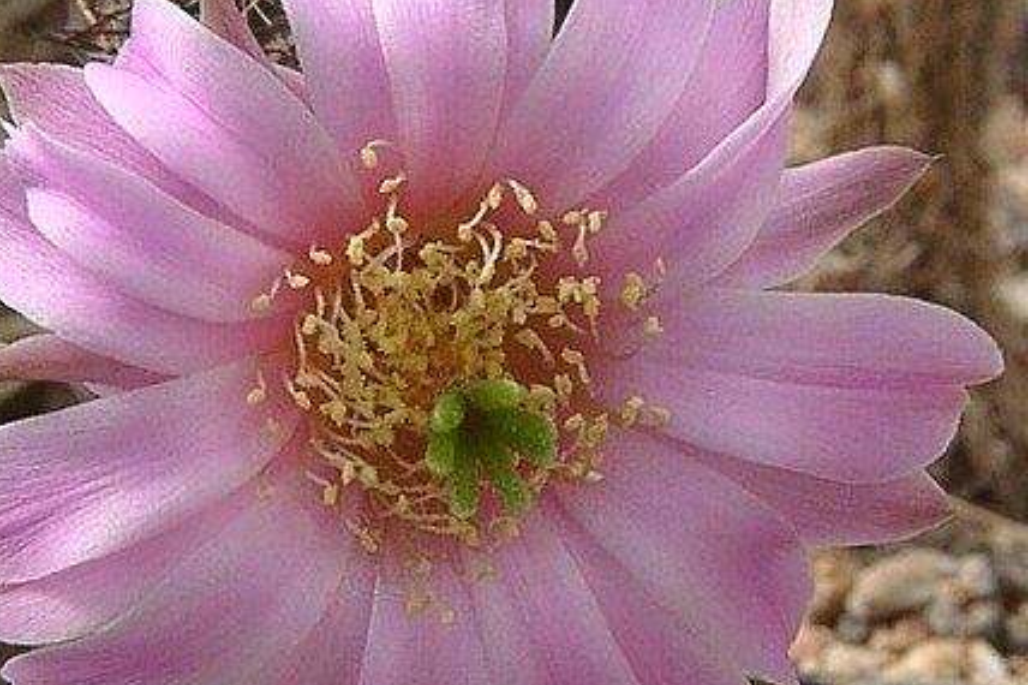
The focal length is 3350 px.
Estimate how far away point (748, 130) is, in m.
0.194
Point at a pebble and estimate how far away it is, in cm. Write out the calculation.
Position in the image: (901, 582)
Opposite edges: (849, 609), (954, 558)
Apparent size = sqrt((954 - 849)^2 + (609 - 558)^2) = 117 px
Physical size: about 1.1 cm
Depth = focal length * physical size / apparent size = 3350 * 1.1 / 117 = 31.5 cm
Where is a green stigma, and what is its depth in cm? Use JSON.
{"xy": [486, 441], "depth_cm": 19.8}
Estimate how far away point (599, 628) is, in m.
0.200
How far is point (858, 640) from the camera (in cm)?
30.1
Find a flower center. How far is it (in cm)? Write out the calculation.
Position in the image: (455, 366)
Opposite edges: (363, 544), (532, 198)
Apparent size = sqrt((532 - 363)^2 + (544 - 198)^2) = 385 px
Physical size: about 2.4 cm
Depth = focal length * physical size / apparent size = 3350 * 2.4 / 385 = 20.9 cm
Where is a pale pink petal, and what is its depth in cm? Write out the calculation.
Position in the image: (808, 380)
Opposite edges: (601, 371), (990, 376)
Apparent size = sqrt((990 - 601)^2 + (376 - 371)^2) = 389 px
Physical size: about 2.3 cm
Depth = focal length * physical size / apparent size = 3350 * 2.3 / 389 = 19.8 cm
